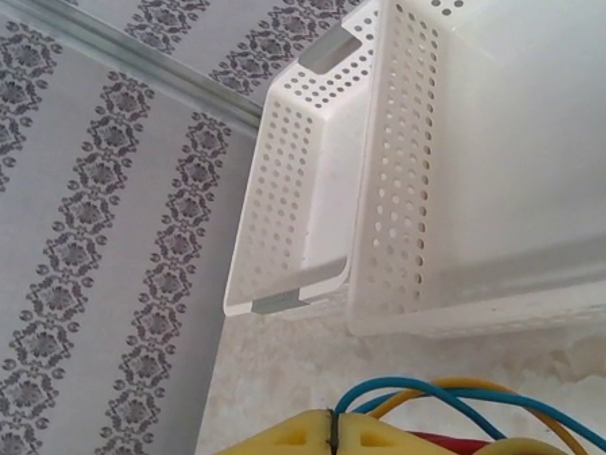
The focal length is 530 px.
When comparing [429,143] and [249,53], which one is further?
[249,53]

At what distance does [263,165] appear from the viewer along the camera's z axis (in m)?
0.621

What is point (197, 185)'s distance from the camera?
2.732 ft

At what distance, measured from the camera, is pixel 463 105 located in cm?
46.7

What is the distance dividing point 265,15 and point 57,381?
0.532 metres

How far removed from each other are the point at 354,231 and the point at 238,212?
19.11 inches

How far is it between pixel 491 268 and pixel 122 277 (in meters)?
0.529

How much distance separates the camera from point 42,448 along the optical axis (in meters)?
0.646

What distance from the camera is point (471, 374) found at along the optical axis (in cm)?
36.7

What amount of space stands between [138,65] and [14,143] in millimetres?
209

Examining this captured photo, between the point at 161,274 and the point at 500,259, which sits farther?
the point at 161,274

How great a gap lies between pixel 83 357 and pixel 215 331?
18.6 cm

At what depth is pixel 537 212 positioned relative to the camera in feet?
1.192

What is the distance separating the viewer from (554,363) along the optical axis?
318mm

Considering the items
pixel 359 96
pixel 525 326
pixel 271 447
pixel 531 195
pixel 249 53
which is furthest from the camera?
pixel 249 53

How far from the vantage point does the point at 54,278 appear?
693mm

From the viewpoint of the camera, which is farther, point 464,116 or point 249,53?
point 249,53

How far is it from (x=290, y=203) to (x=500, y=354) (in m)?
0.331

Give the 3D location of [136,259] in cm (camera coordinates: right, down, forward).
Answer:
(-23.2, 4.6, 75.7)

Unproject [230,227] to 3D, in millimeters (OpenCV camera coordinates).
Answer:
(-114, 0, 849)

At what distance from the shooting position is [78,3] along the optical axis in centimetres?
73.9

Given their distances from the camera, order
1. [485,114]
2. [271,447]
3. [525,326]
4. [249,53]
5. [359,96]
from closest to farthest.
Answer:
[271,447] < [525,326] < [485,114] < [359,96] < [249,53]

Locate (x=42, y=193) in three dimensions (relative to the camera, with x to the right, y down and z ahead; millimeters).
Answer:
(-337, -43, 706)
